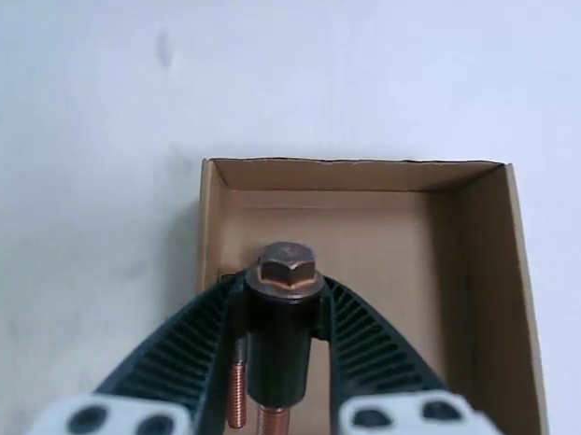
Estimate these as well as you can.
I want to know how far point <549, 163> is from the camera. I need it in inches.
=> ~10.4 in
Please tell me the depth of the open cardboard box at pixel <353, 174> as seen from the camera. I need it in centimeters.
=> ~22.4 cm
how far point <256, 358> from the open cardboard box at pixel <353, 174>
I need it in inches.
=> ~4.9 in
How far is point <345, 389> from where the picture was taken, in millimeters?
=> ~83 mm
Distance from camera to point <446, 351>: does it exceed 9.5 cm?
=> yes
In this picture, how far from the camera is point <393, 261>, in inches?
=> ~9.6 in
